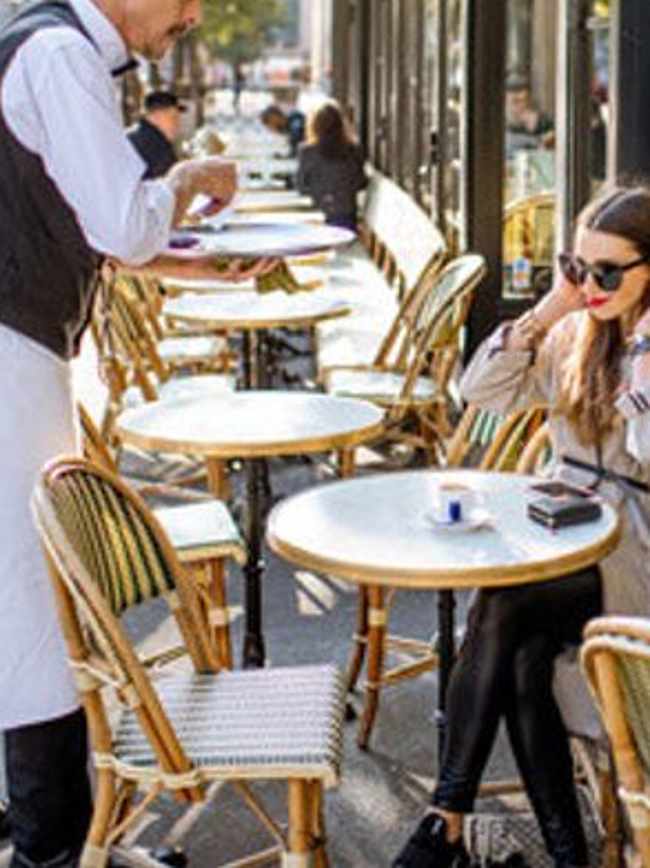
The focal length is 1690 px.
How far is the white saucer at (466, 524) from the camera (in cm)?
365.4
